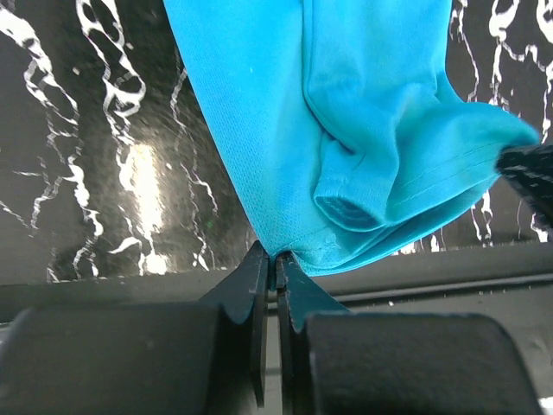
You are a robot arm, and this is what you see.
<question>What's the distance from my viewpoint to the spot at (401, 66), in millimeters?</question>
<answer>226 millimeters</answer>
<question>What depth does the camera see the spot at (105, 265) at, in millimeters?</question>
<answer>250 millimeters</answer>
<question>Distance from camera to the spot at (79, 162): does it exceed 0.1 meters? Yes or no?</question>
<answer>Yes</answer>
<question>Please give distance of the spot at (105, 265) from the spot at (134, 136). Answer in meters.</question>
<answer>0.099 meters</answer>
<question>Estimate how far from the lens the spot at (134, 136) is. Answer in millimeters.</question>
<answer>236 millimeters</answer>
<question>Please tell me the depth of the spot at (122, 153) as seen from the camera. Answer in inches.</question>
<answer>9.3 inches</answer>
